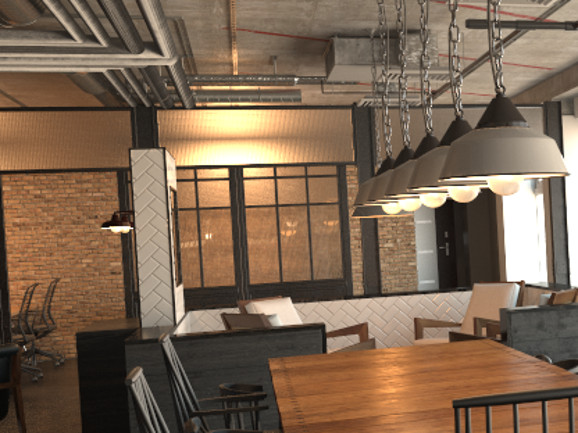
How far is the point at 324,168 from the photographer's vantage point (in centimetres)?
1349

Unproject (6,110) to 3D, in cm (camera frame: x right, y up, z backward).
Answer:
(-235, 95, -1233)

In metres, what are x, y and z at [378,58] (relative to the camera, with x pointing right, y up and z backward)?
(0.73, 1.36, -10.46)

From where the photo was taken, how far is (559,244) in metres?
12.5

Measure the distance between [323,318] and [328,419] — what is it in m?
7.47

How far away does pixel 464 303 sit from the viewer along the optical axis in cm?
1171

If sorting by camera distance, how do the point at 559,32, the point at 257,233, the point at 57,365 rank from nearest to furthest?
the point at 559,32 → the point at 257,233 → the point at 57,365

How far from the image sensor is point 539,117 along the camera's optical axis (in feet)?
41.1

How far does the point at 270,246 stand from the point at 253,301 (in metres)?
2.66

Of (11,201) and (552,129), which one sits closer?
(552,129)

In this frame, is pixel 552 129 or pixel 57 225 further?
pixel 57 225

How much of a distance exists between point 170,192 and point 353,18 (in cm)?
188

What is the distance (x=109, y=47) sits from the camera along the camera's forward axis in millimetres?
8769

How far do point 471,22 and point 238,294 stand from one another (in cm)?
621

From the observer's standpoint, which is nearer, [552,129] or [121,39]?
[121,39]

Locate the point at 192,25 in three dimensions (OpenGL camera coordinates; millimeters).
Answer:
(-678, 1479, -10033)

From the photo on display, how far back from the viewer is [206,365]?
8.18m

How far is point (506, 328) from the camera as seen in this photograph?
8261 mm

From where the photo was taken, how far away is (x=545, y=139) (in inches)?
124

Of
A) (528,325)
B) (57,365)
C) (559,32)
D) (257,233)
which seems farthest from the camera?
(57,365)

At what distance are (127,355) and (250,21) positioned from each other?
9.74ft

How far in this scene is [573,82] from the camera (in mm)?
12371

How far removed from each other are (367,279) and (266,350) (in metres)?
4.33
